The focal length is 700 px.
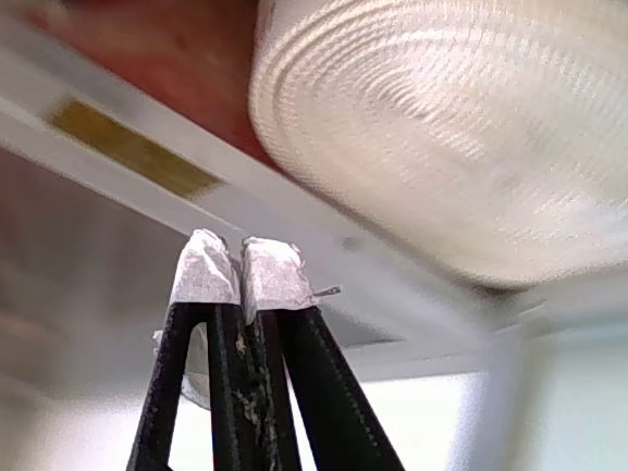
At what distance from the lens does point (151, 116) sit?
1.104ft

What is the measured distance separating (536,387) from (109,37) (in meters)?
0.327

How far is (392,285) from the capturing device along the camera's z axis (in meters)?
0.442

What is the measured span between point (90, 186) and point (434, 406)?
0.364 meters

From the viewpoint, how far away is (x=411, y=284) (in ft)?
1.456

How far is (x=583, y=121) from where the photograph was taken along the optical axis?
0.359m

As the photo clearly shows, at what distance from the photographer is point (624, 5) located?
12.13 inches

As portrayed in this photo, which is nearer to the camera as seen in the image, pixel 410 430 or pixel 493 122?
pixel 493 122

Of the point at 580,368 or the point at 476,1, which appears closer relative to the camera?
the point at 476,1

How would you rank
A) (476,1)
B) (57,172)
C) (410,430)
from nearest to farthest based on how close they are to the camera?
(476,1)
(57,172)
(410,430)

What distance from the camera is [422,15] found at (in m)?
0.306

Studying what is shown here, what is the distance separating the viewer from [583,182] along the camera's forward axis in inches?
15.65

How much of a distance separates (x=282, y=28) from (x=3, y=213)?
9.36 inches

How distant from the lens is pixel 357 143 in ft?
1.234

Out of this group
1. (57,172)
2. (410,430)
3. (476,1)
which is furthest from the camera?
(410,430)

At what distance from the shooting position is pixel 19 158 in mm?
370

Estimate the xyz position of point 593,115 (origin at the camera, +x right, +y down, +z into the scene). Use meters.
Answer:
(0.124, -0.054, 0.355)

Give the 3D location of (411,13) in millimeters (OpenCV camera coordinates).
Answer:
(37, -90, 305)

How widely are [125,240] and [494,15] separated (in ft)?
0.889

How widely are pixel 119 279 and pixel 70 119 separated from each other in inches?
9.63

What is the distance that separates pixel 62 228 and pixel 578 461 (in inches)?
13.71

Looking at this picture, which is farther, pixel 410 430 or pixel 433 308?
pixel 410 430

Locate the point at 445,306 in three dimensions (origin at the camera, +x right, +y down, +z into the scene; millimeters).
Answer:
(80, 45, 464)
